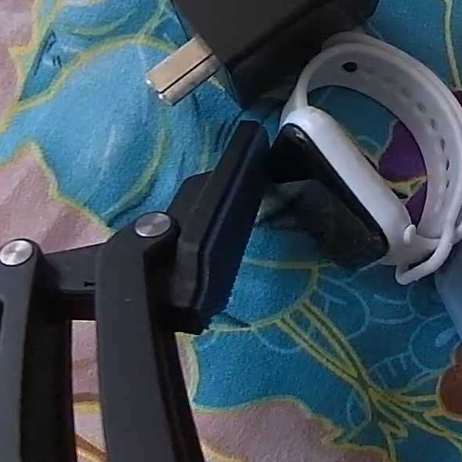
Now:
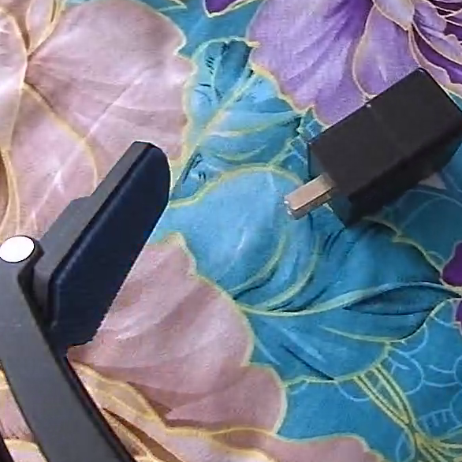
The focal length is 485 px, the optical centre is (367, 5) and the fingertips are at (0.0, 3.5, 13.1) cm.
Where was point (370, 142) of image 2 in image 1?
out of view
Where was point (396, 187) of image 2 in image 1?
[303, 48]
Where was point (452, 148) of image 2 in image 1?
out of view
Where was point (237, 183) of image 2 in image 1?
[100, 65]
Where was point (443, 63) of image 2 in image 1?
out of view
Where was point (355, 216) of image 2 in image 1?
[252, 93]
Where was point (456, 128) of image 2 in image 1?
out of view
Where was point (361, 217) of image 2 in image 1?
[260, 94]
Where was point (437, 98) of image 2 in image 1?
out of view
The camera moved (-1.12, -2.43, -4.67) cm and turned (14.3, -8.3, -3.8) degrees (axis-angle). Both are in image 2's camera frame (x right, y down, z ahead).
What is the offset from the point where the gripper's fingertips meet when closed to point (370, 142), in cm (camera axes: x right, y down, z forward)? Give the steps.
In image 1: out of view, so can't triangulate
Estimated depth ≈ 15.6 cm
Right of the camera = (x - centre x) · depth / focal length = (370 - 367) · 15.6 / 485 = 0.1 cm
Down from the camera = (y - centre y) · depth / focal length = (142 - 5) · 15.6 / 485 = 4.4 cm
From the fingertips = (right, down, depth) - fingertips = (0.1, 4.4, 15.6) - (0.0, 3.5, 13.1) = (0.1, 0.9, 2.5) cm
Between the fingers? no
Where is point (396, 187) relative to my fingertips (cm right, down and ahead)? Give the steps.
In image 1: (303, 48)
Lens distortion: too large to triangulate
Estimated depth ≈ 15.9 cm
Right of the camera ≈ 1.0 cm
Down from the camera ≈ 6.3 cm
From the fingertips = (right, down, depth) - fingertips = (1.0, 6.3, 15.9) - (0.0, 3.5, 13.1) = (1.0, 2.8, 2.8) cm
Between the fingers? no
